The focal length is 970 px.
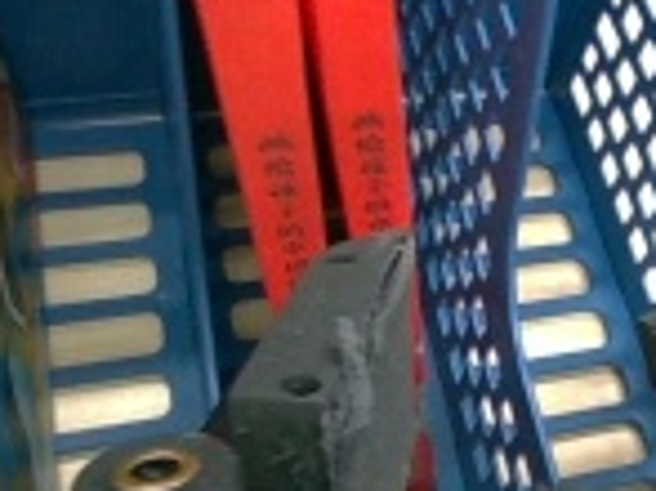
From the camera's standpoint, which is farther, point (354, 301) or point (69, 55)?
point (69, 55)

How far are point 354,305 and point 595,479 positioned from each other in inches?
10.79

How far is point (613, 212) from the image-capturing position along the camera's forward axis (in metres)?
0.377

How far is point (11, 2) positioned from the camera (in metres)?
0.350

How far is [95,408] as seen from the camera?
345 mm

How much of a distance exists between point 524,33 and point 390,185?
0.308 feet

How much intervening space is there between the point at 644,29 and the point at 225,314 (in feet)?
0.603

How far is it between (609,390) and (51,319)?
0.202 meters

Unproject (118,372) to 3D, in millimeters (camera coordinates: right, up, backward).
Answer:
(-69, -44, -351)

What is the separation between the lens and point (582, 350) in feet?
1.194

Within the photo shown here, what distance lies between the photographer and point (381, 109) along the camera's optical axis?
0.462 ft

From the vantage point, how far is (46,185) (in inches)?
15.28

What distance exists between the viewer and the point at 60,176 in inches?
15.38

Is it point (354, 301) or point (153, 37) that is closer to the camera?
point (354, 301)

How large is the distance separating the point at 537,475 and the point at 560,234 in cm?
15.4

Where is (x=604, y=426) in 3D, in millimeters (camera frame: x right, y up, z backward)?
(103, -68, -348)

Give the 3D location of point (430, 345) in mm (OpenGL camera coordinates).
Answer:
(39, -38, -362)

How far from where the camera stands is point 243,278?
0.374 m

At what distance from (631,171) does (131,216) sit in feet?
0.623

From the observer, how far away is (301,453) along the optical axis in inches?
3.02
